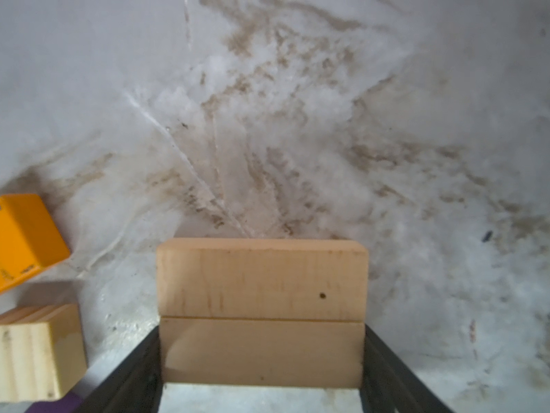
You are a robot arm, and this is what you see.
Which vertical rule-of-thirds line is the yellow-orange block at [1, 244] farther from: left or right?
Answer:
Right.
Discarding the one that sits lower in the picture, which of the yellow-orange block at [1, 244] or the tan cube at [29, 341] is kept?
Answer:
The yellow-orange block.
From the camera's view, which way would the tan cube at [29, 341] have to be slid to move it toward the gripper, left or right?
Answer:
Right.
